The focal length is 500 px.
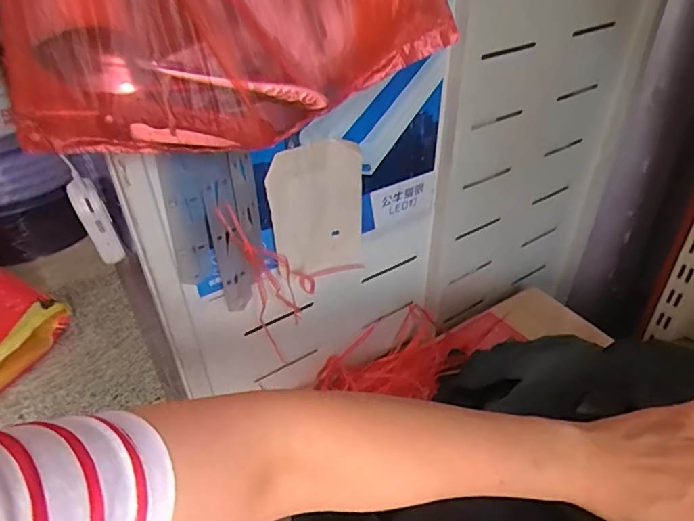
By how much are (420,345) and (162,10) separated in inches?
21.11

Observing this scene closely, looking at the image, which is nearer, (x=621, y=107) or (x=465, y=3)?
(x=465, y=3)

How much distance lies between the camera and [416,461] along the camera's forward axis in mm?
311

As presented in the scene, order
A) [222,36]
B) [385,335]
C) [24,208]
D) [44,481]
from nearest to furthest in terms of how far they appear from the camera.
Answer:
[44,481] < [222,36] < [385,335] < [24,208]

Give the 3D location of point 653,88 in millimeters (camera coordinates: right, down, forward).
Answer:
(457, -257, 745)

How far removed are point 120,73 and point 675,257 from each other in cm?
80.4

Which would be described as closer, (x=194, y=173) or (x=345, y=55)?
(x=345, y=55)

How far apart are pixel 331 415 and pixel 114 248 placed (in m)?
0.30

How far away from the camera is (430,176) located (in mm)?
582

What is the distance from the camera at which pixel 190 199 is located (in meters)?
0.40

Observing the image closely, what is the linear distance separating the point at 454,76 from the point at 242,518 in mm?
438

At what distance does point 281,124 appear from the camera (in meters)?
0.37

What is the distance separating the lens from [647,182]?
85.3 cm

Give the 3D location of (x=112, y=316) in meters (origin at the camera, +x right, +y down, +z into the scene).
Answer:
(-0.677, 0.163, 1.440)

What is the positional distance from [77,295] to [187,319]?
1.20 metres

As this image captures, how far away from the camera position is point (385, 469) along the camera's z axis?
305 millimetres

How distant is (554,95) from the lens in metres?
0.64

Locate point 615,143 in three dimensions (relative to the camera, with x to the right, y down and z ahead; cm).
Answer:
(41.9, -18.2, 77.8)

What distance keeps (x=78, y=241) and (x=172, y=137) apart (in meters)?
1.57

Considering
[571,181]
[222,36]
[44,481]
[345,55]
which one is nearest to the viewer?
[44,481]

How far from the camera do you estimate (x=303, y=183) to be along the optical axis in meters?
0.48

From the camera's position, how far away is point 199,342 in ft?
1.67

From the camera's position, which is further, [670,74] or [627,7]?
[670,74]
